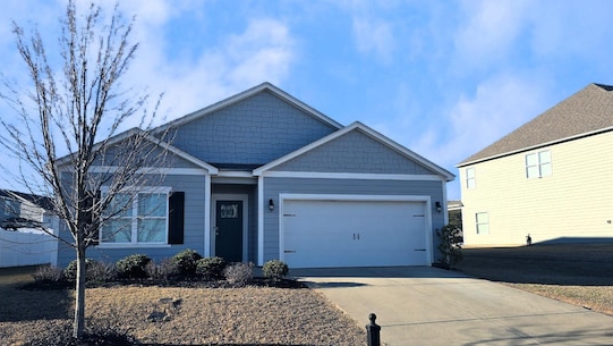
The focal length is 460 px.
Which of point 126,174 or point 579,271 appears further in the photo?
point 579,271

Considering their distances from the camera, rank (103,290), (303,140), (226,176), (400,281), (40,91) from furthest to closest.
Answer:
(303,140), (226,176), (400,281), (103,290), (40,91)

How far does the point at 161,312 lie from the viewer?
7.35 metres

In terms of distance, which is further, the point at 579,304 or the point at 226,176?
the point at 226,176

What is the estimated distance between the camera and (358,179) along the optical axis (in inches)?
540

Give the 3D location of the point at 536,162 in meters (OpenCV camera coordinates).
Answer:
(10.87, -0.47, 21.98)

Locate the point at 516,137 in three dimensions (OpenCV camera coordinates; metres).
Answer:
(10.90, -1.82, 24.19)

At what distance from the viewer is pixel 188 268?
10.8 m

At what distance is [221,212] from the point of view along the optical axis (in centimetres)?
1439

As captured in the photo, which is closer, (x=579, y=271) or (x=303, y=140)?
(x=579, y=271)

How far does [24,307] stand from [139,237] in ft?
14.8

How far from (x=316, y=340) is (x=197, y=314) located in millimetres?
2240

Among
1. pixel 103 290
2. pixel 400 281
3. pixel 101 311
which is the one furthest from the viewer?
pixel 400 281

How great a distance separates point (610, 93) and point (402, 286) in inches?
685

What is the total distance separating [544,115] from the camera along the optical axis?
953 inches

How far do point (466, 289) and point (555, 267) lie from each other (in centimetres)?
644

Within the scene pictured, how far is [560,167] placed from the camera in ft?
68.0

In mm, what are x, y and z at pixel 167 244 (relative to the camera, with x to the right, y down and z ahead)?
(-3756, 1924, 12162)

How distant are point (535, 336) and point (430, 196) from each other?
7856mm

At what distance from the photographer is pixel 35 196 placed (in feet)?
22.0

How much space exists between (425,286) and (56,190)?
25.0 ft

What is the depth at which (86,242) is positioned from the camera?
600 cm

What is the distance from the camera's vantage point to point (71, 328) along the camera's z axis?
6.48 metres
